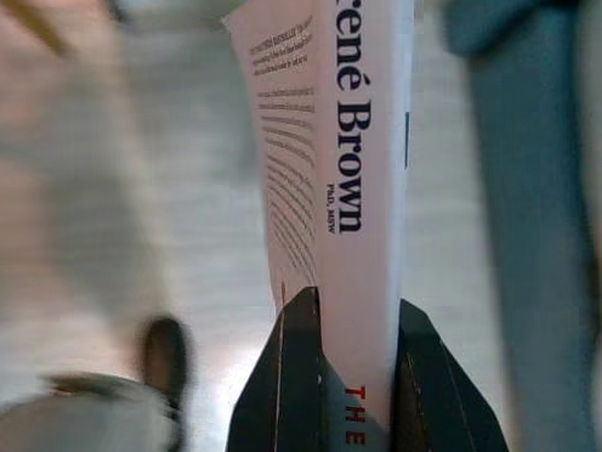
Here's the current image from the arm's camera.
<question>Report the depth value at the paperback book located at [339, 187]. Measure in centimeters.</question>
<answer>Estimated at 6.9 cm.</answer>
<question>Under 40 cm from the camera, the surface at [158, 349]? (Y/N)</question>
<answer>N</answer>
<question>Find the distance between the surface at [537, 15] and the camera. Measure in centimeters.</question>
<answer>Close to 50.3 cm.</answer>
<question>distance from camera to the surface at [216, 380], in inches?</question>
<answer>25.3 in, roughly.</answer>
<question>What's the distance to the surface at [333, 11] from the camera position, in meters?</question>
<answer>0.064 m, roughly.</answer>
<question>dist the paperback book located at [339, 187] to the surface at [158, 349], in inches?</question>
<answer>I get 24.5 in.</answer>
